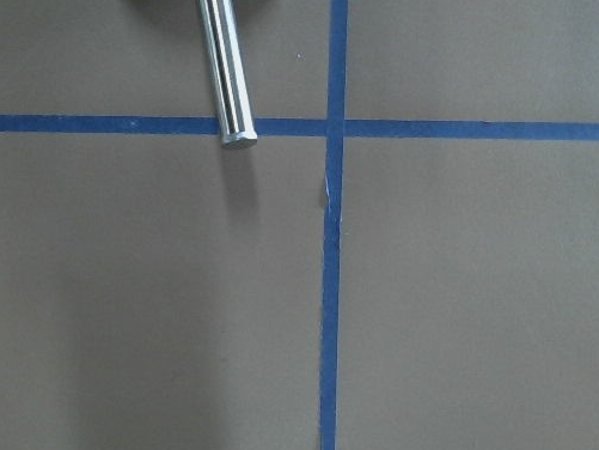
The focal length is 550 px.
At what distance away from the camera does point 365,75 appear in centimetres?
32.6

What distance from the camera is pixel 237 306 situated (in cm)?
32.5

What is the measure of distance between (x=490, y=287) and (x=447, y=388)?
0.212 feet

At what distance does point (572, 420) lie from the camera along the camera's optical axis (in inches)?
13.17

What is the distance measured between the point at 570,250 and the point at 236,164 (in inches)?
7.96

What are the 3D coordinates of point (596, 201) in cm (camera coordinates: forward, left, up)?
(33.3, -17.2, 1.3)

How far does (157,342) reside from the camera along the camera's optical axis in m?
0.323

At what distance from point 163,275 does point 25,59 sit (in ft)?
0.491

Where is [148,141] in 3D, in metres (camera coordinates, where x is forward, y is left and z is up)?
(0.321, 0.088, 0.049)

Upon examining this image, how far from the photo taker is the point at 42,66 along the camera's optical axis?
12.51 inches

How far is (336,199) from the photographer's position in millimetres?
326

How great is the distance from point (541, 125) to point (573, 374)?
0.485 feet

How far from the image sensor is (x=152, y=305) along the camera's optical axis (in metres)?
0.323

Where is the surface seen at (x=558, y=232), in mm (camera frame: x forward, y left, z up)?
(332, -151, -5)

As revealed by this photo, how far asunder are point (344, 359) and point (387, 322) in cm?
3.4

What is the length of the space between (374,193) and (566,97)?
123 mm

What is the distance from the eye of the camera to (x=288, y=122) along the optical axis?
324 millimetres

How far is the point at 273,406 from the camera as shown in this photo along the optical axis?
327 millimetres
